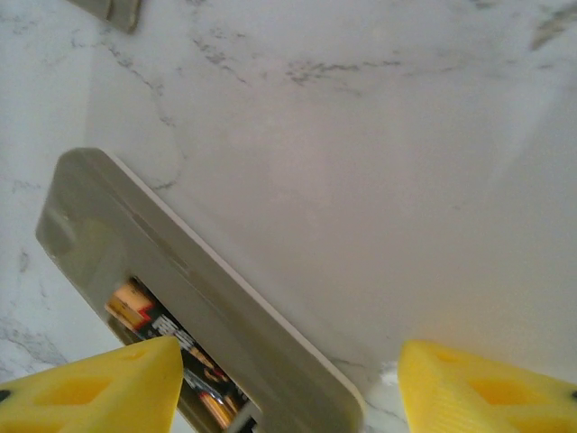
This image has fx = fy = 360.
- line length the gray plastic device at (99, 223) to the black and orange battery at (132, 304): 28 millimetres
